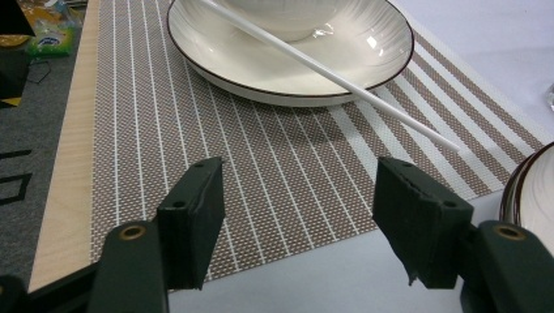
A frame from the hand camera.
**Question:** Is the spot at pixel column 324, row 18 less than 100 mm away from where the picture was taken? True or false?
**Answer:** False

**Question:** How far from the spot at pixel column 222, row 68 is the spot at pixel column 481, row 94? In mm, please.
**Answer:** Roughly 207 mm

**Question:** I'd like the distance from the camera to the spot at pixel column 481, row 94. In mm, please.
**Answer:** Roughly 227 mm

